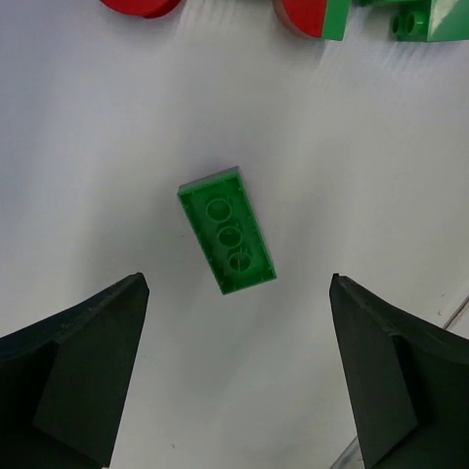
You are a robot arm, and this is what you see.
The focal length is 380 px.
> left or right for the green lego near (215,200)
left
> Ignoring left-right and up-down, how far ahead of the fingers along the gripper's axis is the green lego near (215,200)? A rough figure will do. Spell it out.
two inches
